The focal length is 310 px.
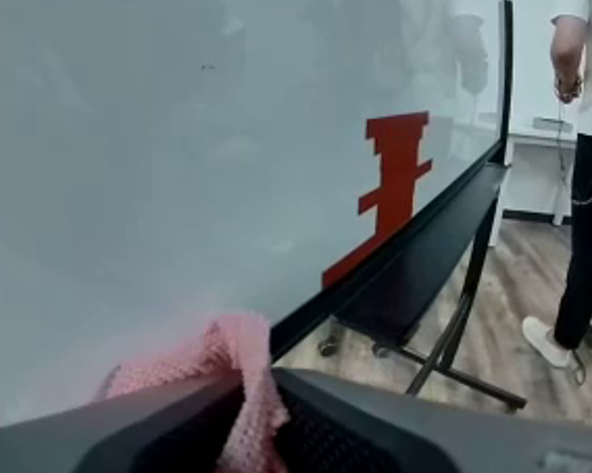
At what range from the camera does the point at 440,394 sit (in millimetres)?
1006

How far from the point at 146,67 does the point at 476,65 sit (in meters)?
0.408

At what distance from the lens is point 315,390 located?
0.294 ft

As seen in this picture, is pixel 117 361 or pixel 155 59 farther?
pixel 117 361

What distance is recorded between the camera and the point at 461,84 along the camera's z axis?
0.953ft

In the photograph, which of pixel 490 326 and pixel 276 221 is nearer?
pixel 276 221

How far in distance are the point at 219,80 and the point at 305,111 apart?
42 mm

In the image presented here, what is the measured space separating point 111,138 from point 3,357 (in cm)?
6.5

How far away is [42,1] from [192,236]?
0.076 meters

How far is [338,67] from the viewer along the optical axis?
0.412ft

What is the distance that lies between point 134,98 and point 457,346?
1.186 meters

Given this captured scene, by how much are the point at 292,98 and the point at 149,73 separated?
57 millimetres

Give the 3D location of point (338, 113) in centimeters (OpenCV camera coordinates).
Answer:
(2.0, -5.5, 13.5)

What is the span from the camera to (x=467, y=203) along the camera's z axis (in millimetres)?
325

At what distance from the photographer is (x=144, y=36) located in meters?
0.063

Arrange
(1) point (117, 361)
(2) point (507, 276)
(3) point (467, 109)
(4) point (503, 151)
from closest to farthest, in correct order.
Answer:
(1) point (117, 361)
(3) point (467, 109)
(4) point (503, 151)
(2) point (507, 276)

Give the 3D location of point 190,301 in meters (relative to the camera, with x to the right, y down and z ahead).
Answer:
(-0.037, 0.024, 0.107)

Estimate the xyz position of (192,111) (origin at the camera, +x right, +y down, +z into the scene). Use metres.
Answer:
(-0.029, -0.036, 0.081)

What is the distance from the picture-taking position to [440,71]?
231 mm

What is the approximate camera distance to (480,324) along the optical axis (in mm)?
1347

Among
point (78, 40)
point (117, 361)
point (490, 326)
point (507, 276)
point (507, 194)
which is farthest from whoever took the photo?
point (507, 194)

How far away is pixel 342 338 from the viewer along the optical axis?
1.261 meters

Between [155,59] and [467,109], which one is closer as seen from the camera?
[155,59]
